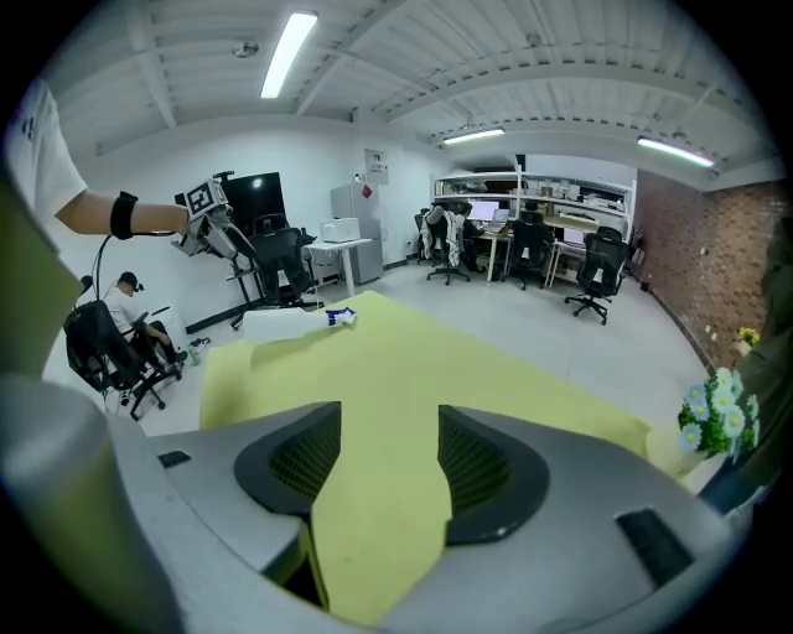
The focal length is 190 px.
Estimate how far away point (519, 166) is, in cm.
229.1
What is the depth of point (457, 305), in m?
2.134
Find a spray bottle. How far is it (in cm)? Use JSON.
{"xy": [288, 322], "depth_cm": 42.5}
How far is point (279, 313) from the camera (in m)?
0.425
